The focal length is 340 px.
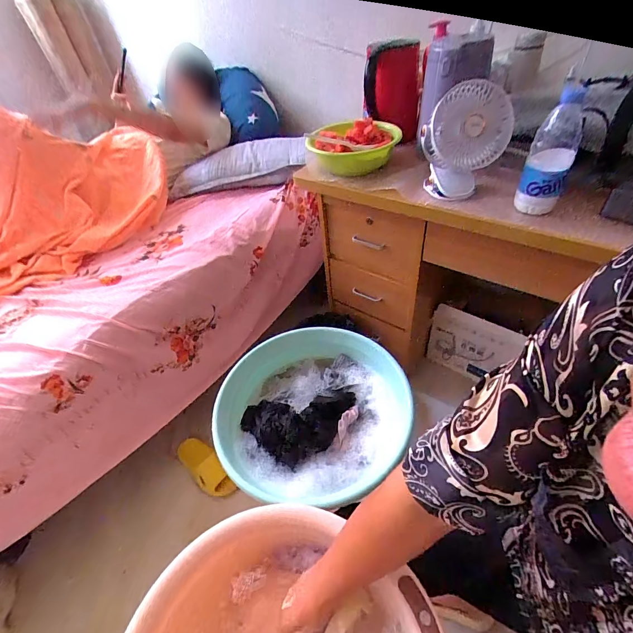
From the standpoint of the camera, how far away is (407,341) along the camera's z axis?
122.1 cm

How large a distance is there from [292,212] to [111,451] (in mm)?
936

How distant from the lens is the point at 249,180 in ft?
4.46

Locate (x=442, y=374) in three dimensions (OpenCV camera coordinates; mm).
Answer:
(481, 222, 1308)

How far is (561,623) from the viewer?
1.042 ft

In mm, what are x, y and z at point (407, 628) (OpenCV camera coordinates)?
(106, 361, 399)

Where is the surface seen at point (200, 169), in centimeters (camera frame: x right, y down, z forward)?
(-45.0, -57.2, 133.7)

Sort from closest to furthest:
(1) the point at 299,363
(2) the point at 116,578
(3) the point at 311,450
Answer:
(3) the point at 311,450 < (1) the point at 299,363 < (2) the point at 116,578

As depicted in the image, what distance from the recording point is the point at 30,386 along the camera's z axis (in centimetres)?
73.3

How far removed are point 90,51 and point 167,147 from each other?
3.445 ft

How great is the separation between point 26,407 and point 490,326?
4.111 ft

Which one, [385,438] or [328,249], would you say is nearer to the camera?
[385,438]

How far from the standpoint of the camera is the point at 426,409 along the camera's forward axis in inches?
47.39

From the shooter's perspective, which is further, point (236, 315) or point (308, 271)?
point (308, 271)

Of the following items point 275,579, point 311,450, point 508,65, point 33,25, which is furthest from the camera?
point 33,25

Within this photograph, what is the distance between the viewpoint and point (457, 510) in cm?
31.3

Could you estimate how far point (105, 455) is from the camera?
0.91 meters

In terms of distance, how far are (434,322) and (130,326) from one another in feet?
3.16

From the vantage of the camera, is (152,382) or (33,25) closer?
(152,382)

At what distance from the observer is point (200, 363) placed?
3.469ft

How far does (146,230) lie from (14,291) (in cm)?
40.9

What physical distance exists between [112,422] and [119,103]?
1.40m

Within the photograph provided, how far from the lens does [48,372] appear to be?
747mm
